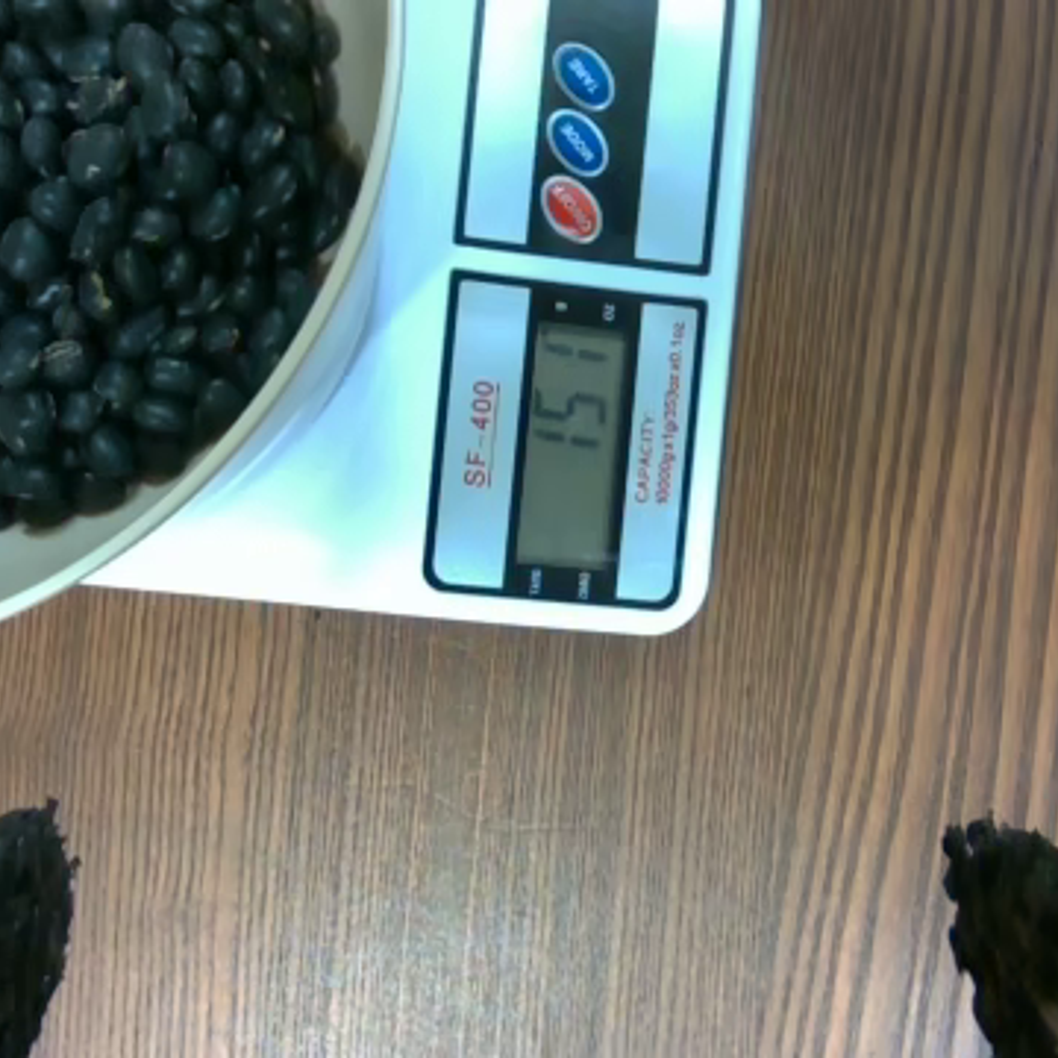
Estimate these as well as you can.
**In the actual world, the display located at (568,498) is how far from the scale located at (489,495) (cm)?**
~1.7 cm

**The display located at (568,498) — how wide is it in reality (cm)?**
~1.9 cm

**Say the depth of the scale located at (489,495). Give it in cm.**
~20.3 cm

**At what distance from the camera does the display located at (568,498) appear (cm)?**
~20.4 cm

